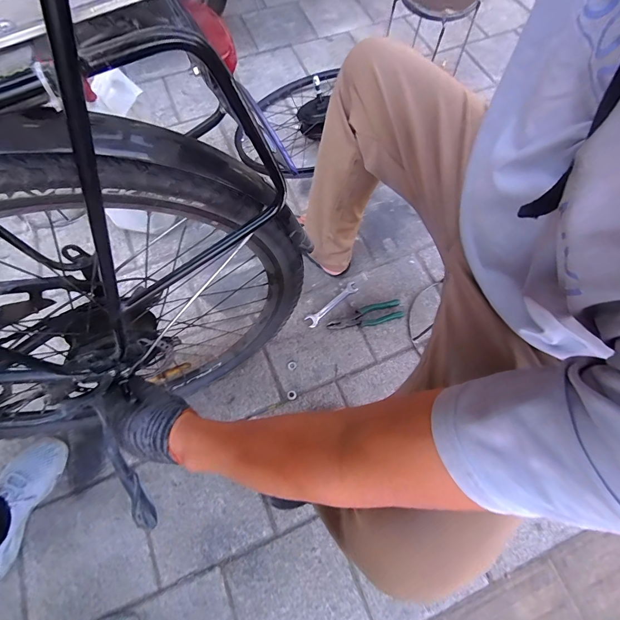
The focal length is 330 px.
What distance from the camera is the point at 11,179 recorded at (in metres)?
0.27

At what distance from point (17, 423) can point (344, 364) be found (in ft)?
2.06

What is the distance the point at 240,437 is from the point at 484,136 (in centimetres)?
41.9

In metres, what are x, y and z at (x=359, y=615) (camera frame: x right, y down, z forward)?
(0.097, 0.601, 0.655)

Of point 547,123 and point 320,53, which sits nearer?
point 547,123

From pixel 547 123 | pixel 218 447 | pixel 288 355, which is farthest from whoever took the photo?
pixel 288 355

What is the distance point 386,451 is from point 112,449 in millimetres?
523

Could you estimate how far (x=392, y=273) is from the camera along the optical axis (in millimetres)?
932

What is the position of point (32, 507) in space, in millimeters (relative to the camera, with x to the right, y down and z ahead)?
(-589, 420, 707)

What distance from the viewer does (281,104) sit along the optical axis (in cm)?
116.2

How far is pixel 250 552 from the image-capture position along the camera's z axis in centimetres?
69.6

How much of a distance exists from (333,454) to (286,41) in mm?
1536

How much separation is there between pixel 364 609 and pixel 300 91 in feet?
4.79

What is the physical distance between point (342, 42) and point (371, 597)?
1735mm

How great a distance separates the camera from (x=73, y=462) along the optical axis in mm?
760

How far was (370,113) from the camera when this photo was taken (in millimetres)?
566

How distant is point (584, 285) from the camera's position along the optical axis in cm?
18.7

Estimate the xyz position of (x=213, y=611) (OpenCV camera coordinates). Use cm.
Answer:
(-19.1, 59.6, 65.8)

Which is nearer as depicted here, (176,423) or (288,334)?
(176,423)

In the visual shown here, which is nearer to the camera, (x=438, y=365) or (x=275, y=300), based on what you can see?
(x=438, y=365)

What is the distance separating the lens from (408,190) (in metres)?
0.58

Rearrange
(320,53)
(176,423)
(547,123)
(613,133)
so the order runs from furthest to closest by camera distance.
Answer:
(320,53) > (176,423) > (547,123) > (613,133)

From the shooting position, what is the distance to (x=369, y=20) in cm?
133.6
